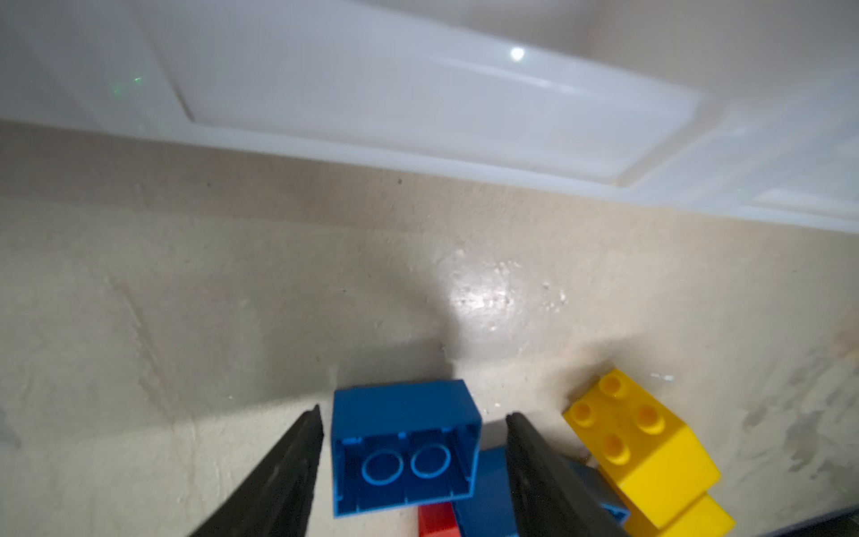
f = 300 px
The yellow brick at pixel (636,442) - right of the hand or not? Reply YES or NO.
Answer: YES
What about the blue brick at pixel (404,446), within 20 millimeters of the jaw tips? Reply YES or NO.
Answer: YES
